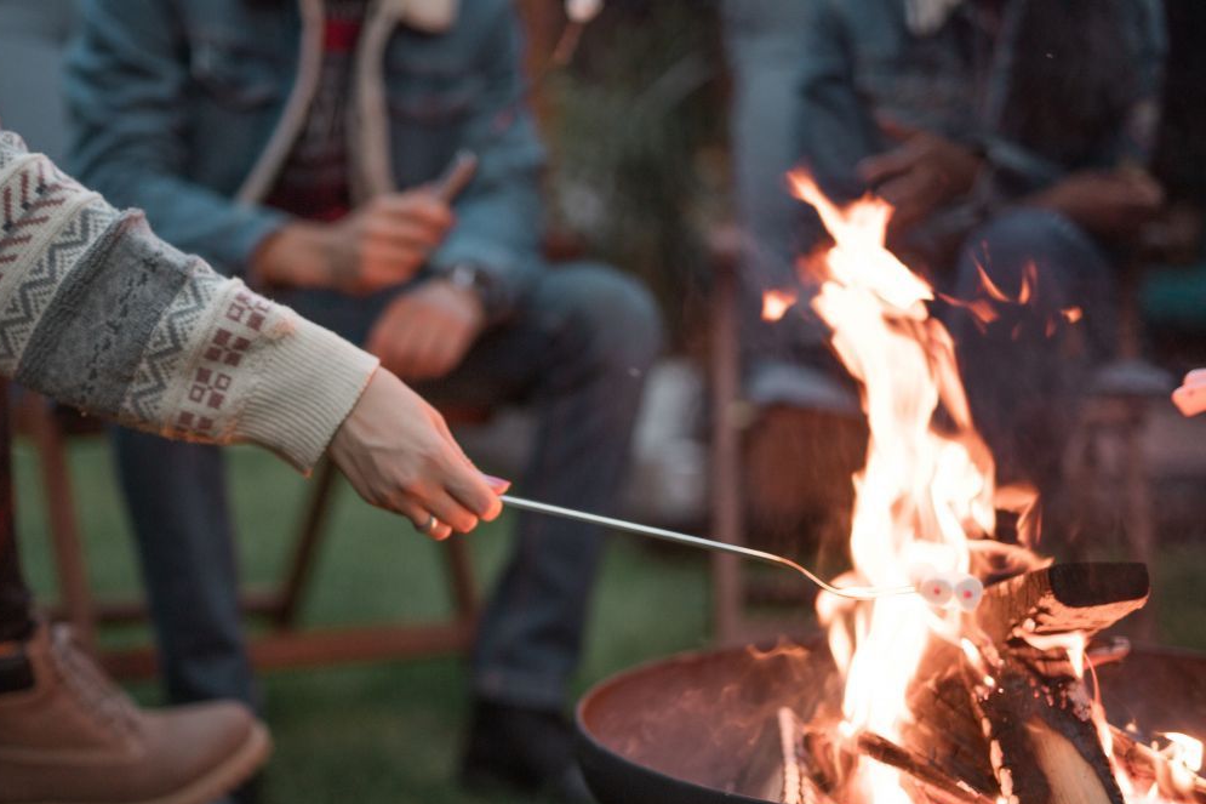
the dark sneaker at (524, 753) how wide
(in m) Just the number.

0.10

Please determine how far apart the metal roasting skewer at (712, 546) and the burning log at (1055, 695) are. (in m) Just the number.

0.31

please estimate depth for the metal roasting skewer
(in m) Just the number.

1.75

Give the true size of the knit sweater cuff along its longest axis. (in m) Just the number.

0.10

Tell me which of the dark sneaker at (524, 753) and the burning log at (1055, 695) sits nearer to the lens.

burning log

